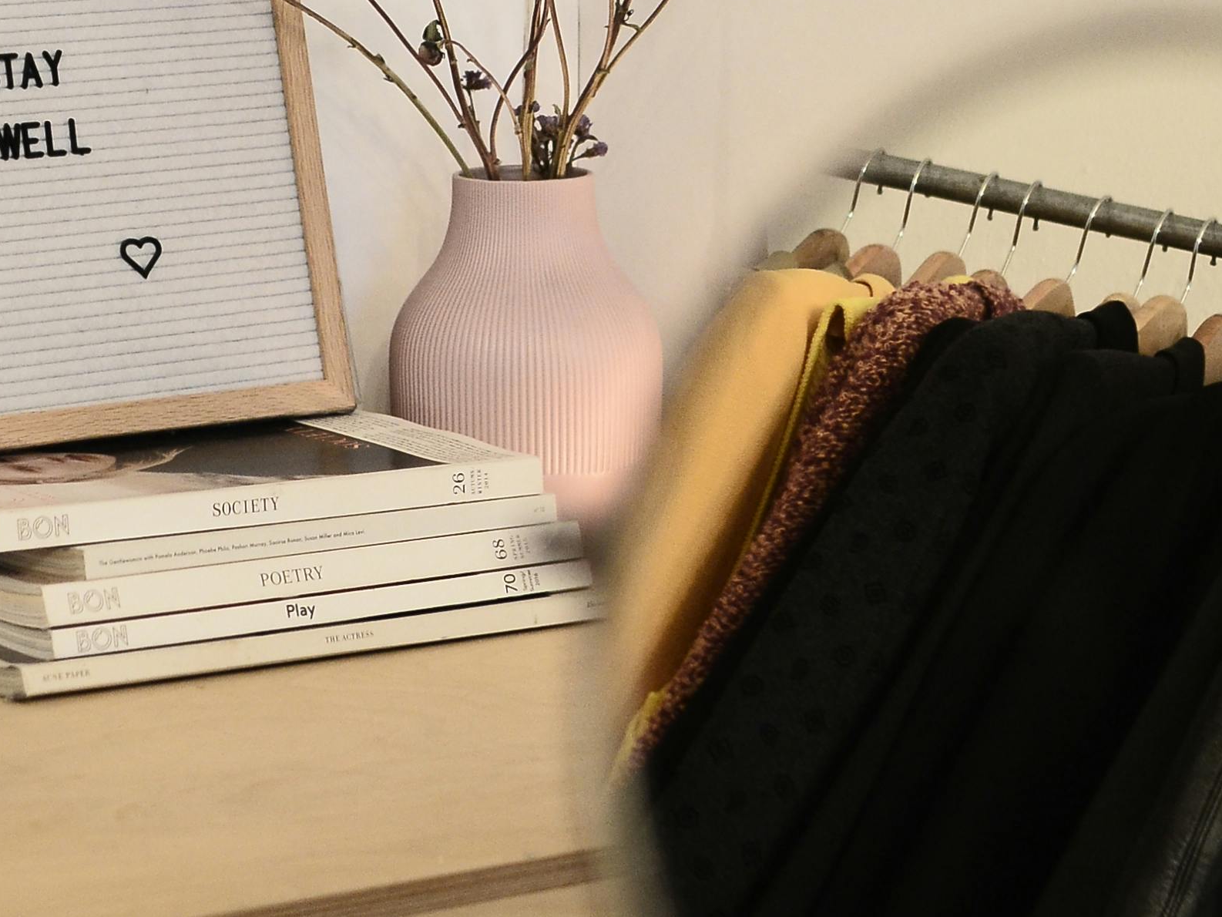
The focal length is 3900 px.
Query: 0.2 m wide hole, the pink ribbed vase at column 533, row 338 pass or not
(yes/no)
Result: yes
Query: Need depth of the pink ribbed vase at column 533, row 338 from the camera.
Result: 2.06 m
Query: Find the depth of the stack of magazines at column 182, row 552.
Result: 1.90 m
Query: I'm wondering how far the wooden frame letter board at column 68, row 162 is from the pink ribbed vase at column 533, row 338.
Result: 0.26 m
